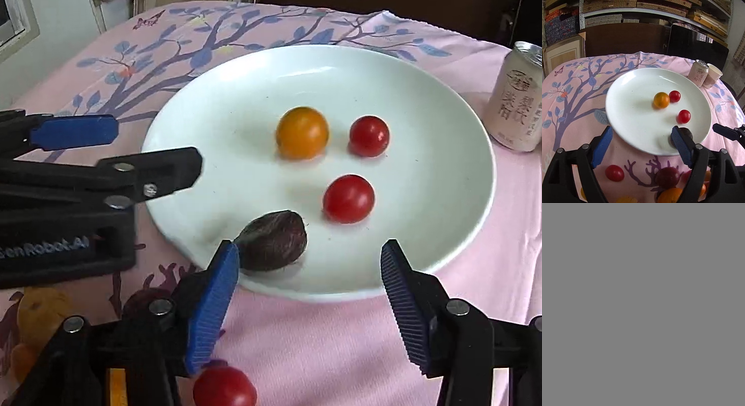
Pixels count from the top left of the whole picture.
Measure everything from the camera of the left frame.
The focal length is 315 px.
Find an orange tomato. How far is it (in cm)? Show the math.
Pixel: (303, 133)
Endpoints: (275, 134), (329, 134)
Apparent span = 329 − 275 = 54 px
Real span ≈ 3.8 cm
Depth = focal length × real span ÷ apparent span = 315 × 3.8 ÷ 54 = 22.2 cm
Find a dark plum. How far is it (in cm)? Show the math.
Pixel: (273, 241)
Endpoints: (265, 214), (277, 270)
Apparent span = √((277 − 265)² + (270 − 214)²) = 57 px
Real span ≈ 2.9 cm
Depth = focal length × real span ÷ apparent span = 315 × 2.9 ÷ 57 = 16.0 cm
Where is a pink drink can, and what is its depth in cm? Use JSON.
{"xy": [526, 96], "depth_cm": 21.0}
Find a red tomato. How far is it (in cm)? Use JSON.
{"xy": [224, 393], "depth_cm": 10.9}
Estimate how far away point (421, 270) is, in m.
0.140
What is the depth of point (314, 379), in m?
0.133
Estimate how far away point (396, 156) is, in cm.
23.5
